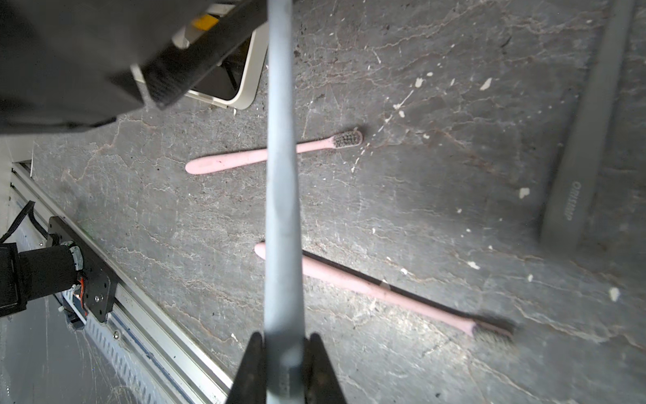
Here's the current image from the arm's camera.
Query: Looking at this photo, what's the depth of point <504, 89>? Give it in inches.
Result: Approx. 6.6 in.
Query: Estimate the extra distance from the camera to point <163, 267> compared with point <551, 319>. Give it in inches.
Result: Approx. 5.1 in.
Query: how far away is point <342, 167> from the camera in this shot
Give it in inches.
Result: Approx. 8.2 in.
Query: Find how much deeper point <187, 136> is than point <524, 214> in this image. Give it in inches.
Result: Approx. 4.0 in.
